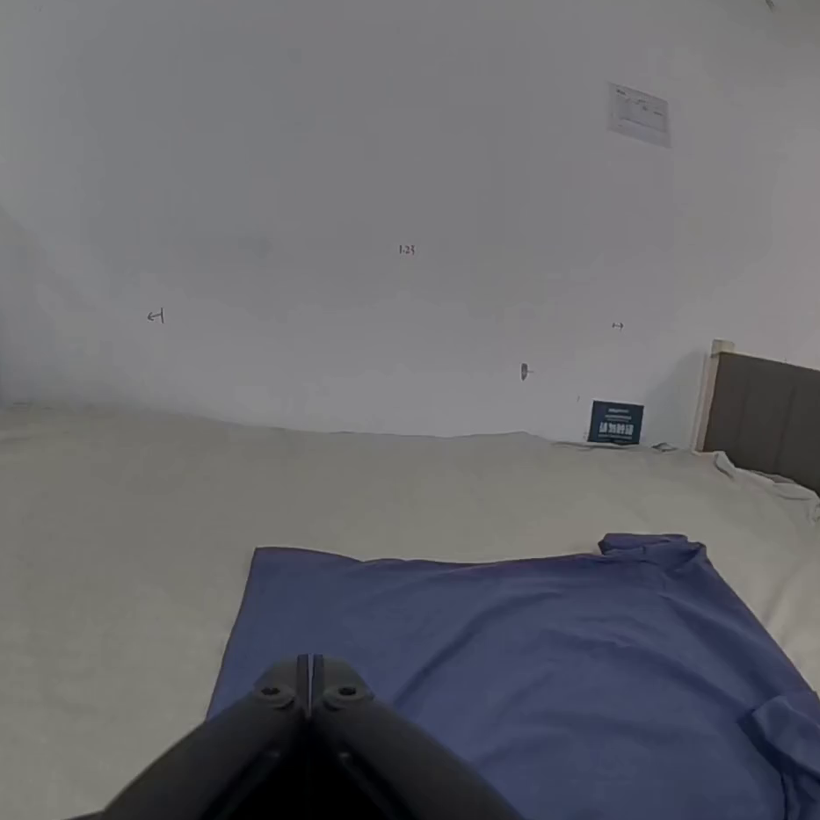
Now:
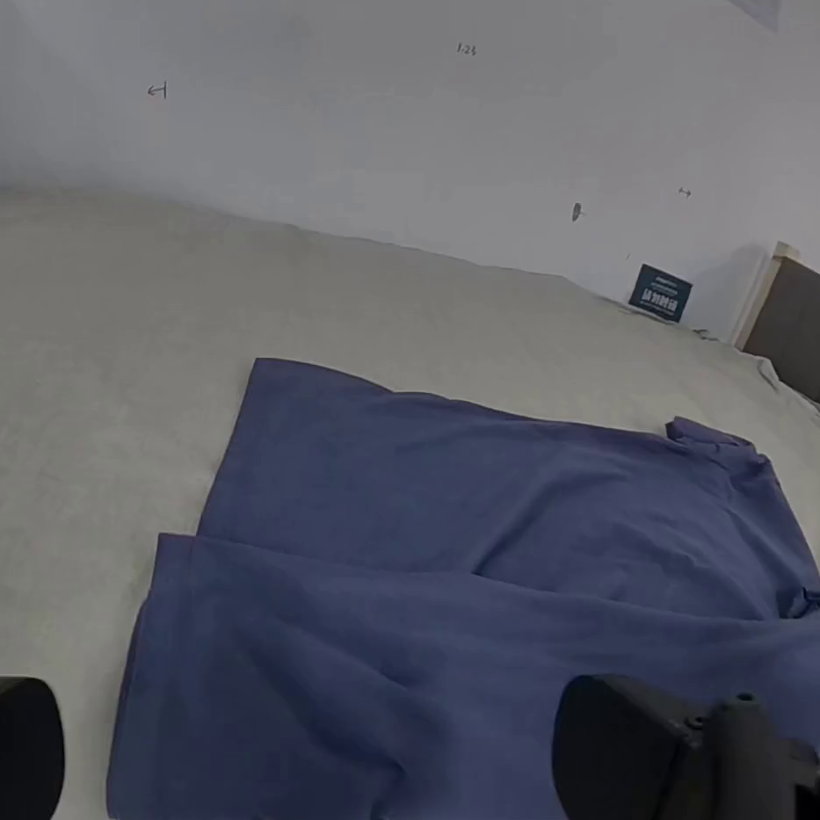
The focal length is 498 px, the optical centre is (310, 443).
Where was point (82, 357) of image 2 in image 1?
[123, 554]
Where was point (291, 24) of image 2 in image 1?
[259, 250]
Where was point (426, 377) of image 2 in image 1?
[390, 546]
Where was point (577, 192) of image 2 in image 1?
[521, 353]
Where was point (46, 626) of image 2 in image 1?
[121, 728]
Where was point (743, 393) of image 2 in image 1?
[694, 490]
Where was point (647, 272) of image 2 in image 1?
[599, 407]
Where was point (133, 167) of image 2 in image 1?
[140, 384]
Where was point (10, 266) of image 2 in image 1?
[52, 479]
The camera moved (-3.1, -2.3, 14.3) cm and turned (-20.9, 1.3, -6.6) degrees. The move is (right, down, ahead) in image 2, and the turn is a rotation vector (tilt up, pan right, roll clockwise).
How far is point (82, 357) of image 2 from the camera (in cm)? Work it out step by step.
Same point in image 1: (123, 554)
Lens distortion: too large to triangulate
Depth: about 40.7 cm
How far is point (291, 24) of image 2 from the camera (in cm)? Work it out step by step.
Same point in image 1: (259, 250)
Lens distortion: too large to triangulate
Depth: about 79.4 cm
